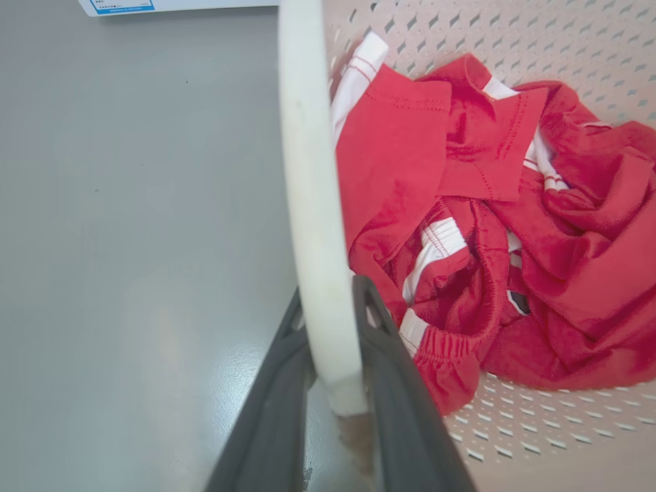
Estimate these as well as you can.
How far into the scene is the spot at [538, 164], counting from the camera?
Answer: ~9.1 in
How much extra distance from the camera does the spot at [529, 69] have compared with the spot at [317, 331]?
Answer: ~5.7 in
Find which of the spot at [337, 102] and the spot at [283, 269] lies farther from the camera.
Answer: the spot at [283, 269]
